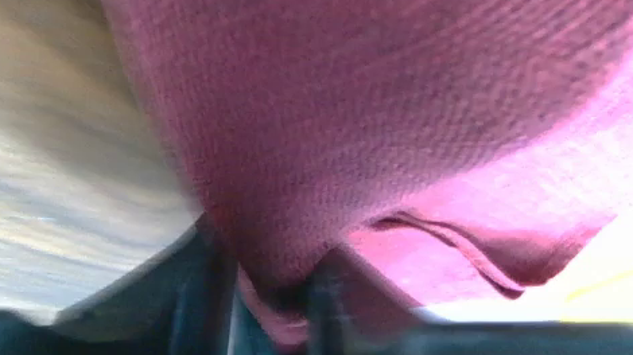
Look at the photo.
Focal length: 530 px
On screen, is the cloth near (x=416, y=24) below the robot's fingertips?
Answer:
No.
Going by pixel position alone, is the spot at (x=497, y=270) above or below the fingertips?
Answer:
In the image, the spot at (x=497, y=270) is below the fingertips.
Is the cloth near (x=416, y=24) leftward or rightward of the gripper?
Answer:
From what I can see, right.
